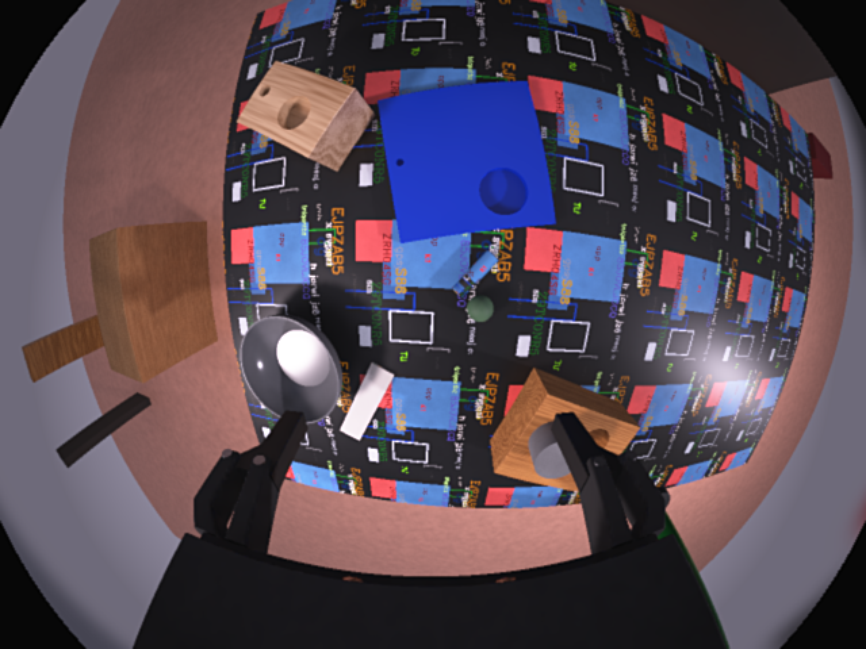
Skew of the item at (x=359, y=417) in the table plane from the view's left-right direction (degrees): 62°
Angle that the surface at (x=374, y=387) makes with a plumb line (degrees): 90°
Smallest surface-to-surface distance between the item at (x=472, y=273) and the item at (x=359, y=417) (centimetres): 11.4 centimetres
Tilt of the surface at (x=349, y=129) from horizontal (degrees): 90°
